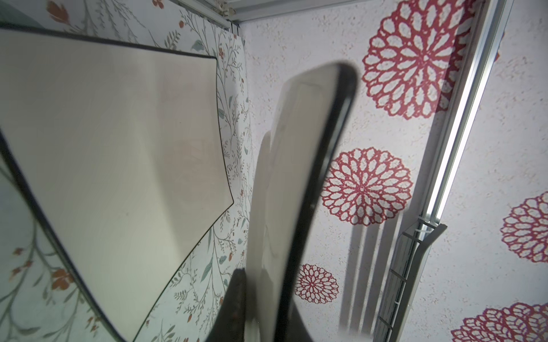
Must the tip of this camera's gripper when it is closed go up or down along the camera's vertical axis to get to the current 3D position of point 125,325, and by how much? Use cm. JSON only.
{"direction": "down", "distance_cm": 8.7}

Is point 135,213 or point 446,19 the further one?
point 446,19

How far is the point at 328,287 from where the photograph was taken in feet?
2.114

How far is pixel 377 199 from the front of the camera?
19.20 inches

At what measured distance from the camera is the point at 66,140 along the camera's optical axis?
132mm

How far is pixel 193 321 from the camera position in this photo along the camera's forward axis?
28.6cm

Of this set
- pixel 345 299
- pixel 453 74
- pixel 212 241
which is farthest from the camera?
pixel 345 299

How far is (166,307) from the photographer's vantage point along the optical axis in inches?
9.13

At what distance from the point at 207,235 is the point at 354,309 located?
2.047ft

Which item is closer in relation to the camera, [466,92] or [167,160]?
[167,160]

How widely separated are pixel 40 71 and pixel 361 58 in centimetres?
46.7

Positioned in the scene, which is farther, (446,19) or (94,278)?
(446,19)

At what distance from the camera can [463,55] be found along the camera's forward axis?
339mm

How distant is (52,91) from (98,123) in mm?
31

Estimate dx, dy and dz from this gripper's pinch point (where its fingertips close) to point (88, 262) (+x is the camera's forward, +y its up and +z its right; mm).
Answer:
(55, -17, -131)

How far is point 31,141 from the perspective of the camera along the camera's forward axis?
0.382 feet

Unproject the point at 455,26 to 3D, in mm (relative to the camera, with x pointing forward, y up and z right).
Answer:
(335, 233, 344)

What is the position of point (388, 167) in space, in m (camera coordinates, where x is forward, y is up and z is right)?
(0.451, 0.006, 0.307)

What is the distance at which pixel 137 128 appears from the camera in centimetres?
18.3

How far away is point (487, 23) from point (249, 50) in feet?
1.350

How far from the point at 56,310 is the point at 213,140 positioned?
0.233m

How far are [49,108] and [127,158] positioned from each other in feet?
0.200

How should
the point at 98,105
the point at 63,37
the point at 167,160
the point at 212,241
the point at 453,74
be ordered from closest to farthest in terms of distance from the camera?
the point at 63,37 < the point at 98,105 < the point at 167,160 < the point at 212,241 < the point at 453,74

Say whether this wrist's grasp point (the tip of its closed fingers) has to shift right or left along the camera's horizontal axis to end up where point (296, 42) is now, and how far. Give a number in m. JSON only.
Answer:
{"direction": "right", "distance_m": 0.084}

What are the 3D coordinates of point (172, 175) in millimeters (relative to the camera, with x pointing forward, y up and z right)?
(229, -6, -102)

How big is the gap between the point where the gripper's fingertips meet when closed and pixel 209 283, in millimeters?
277

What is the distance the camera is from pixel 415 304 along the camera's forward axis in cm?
55.5
